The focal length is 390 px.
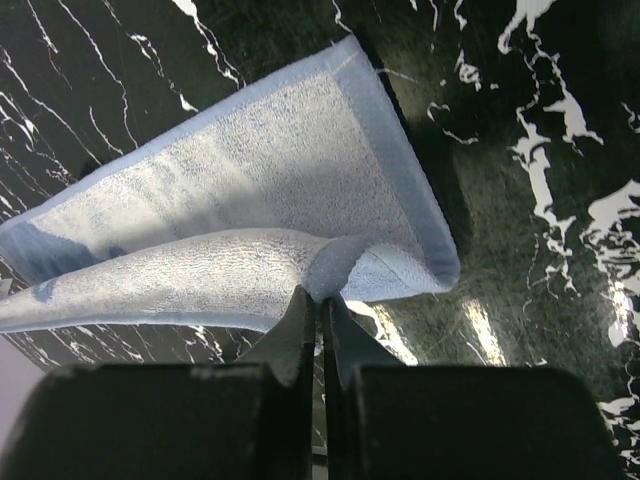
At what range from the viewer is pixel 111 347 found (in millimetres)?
466

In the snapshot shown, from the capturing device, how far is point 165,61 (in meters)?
0.187

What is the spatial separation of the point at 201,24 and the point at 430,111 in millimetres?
105

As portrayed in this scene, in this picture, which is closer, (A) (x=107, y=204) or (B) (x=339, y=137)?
(B) (x=339, y=137)

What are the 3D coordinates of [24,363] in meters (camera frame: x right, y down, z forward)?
(-0.536, 0.213, 0.693)

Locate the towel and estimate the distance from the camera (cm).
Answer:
(220,170), 20.9 cm

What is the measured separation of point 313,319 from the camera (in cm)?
11.0

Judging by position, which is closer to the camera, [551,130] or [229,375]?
[229,375]

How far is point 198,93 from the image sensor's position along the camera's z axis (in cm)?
19.0

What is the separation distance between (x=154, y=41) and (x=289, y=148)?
3.21 inches

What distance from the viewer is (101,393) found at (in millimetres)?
33

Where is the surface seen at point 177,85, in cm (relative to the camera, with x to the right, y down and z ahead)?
(-7.3, -7.9, 19.3)

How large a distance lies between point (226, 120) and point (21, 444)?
6.97 inches

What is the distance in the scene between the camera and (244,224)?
226mm

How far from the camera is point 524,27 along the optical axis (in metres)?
0.123

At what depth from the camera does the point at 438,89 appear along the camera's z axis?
0.474 feet

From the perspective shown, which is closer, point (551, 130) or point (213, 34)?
point (551, 130)

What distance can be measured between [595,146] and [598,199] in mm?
21
